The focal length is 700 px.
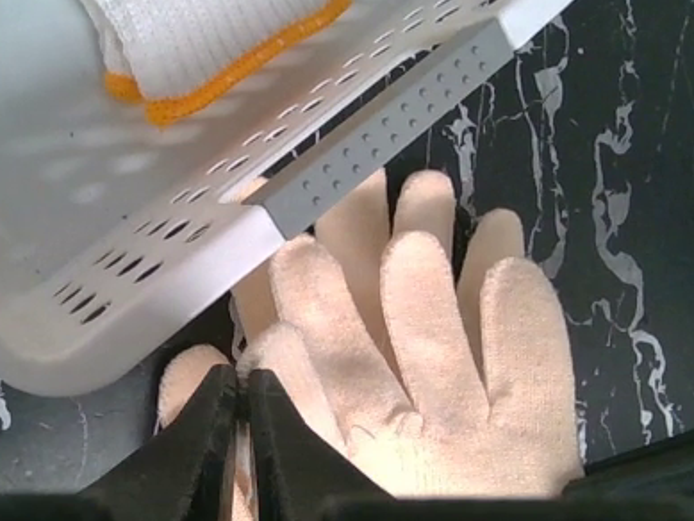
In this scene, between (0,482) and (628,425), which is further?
(628,425)

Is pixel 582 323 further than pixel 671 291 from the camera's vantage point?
No

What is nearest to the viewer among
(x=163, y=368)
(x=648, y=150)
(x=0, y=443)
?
(x=0, y=443)

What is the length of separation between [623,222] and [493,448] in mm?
152

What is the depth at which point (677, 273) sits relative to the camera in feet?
1.127

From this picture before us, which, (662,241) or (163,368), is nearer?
(163,368)

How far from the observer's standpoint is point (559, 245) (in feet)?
1.012

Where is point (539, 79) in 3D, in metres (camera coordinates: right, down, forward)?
(0.077, -0.073, 0.300)

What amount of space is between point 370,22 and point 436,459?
0.151 metres

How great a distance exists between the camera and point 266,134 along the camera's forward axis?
0.687ft

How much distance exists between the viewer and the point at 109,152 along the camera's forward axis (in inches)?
8.39

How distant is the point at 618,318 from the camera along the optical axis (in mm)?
326

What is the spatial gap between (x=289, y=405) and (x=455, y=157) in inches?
7.24

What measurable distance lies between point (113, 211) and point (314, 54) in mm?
89

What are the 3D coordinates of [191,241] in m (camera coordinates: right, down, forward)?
(-0.035, -0.004, 0.155)

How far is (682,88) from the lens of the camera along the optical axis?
0.340m

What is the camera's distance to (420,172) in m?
0.264

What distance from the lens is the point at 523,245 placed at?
0.299 metres

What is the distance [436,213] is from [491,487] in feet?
0.313

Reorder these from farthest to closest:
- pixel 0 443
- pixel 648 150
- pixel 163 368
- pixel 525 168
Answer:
pixel 648 150 → pixel 525 168 → pixel 163 368 → pixel 0 443

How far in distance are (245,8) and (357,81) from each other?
0.140 feet

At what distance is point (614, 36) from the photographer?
31.9cm

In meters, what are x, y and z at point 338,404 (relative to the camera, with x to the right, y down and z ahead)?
(-0.003, 0.041, 0.199)
